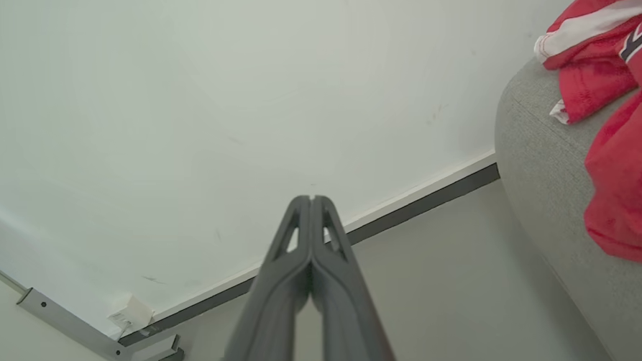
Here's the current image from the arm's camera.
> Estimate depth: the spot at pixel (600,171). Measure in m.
0.201 m
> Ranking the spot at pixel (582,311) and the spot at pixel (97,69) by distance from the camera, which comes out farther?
the spot at pixel (97,69)
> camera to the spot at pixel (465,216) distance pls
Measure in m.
0.736 m
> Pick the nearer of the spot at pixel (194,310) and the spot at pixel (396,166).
the spot at pixel (396,166)
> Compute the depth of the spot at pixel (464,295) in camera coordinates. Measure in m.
0.607 m
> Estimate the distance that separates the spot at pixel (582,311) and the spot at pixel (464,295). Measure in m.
0.264 m
